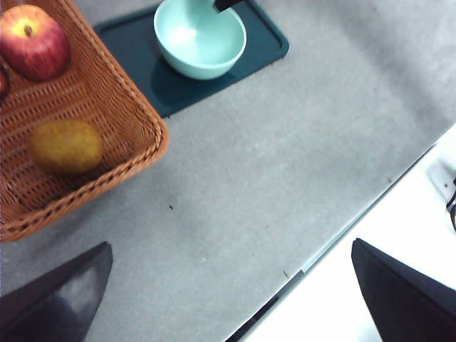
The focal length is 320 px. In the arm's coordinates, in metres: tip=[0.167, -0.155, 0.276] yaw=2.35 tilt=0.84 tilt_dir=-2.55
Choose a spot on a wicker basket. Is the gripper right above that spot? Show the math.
Wicker basket: at (95, 92)
Where the gripper would land: (185, 304)
Offset right in the picture ~ -0.126 m
Offset up in the picture ~ 0.233 m
Picture right, in the arm's axes = (cos(yaw), sin(yaw)) = (cos(2.35), sin(2.35)) = (-0.703, 0.711)
Picture up, in the arm's axes = (-sin(yaw), cos(yaw)) = (-0.711, -0.703)
Move = offset right * picture right + offset up * picture up = -0.126 * (-0.703, 0.711) + 0.233 * (-0.711, -0.703) = (-0.077, -0.253) m
Target = tip + move = (0.167, -0.155) + (-0.077, -0.253) = (0.090, -0.408) m
Distance to move = sqrt((-0.077)**2 + (-0.253)**2) = 0.264 m
Lined up (within 0.02 m)? 0.264 >= 0.02, so no
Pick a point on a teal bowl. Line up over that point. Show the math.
Teal bowl: at (201, 40)
Where the gripper would land: (185, 304)
Offset right in the picture ~ -0.001 m
Offset up in the picture ~ 0.361 m
Picture right, in the arm's axes = (cos(yaw), sin(yaw)) = (cos(2.35), sin(2.35)) = (-0.703, 0.711)
Picture up, in the arm's axes = (-sin(yaw), cos(yaw)) = (-0.711, -0.703)
Move = offset right * picture right + offset up * picture up = -0.001 * (-0.703, 0.711) + 0.361 * (-0.711, -0.703) = (-0.256, -0.254) m
Target = tip + move = (0.167, -0.155) + (-0.256, -0.254) = (-0.089, -0.409) m
Distance to move = sqrt((-0.256)**2 + (-0.254)**2) = 0.361 m
Already lined up (within 0.02 m)? 0.361 >= 0.02, so no
